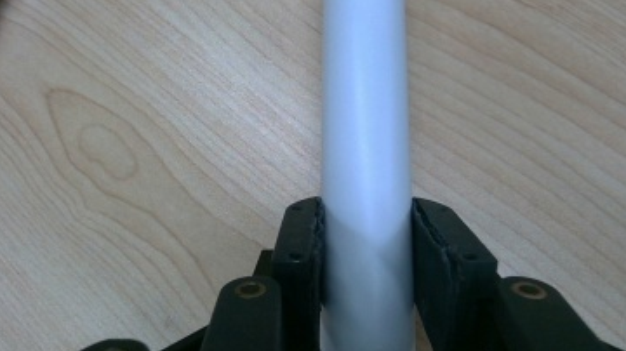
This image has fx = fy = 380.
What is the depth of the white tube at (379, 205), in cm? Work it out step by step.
True size ~ 2.1 cm
Opposite edges: (324, 205), (409, 205)
Size in pixels = 409 - 324 = 85 px
Distance from the camera = focal length * true size / size in pixels = 380 * 2.1 / 85 = 9.4 cm
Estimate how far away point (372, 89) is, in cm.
9.1
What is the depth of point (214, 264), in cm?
11.6
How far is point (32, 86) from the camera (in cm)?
13.0
